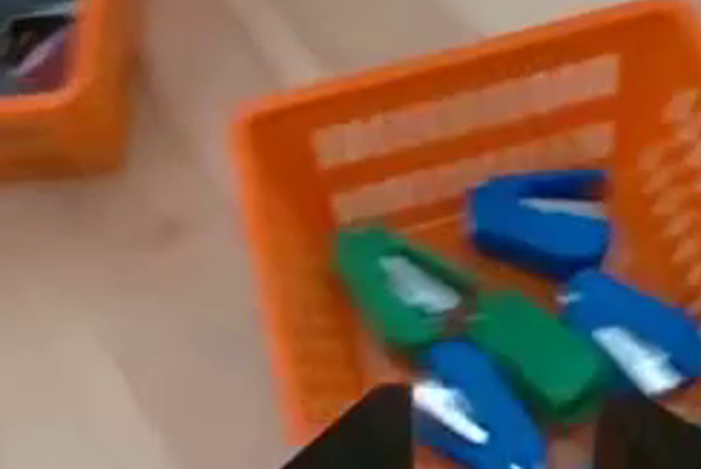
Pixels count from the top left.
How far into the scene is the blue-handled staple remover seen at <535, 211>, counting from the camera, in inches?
Roughly 9.4 in.
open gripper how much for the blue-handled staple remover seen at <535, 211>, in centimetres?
Something like 3.4 cm.
